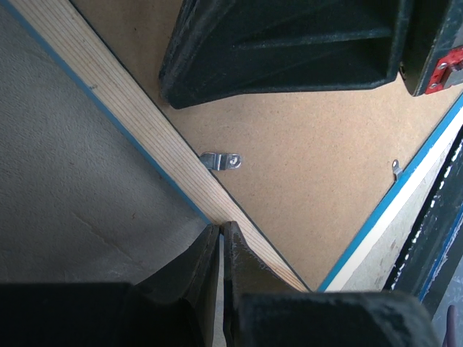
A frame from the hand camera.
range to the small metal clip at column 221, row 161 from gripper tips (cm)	3.2
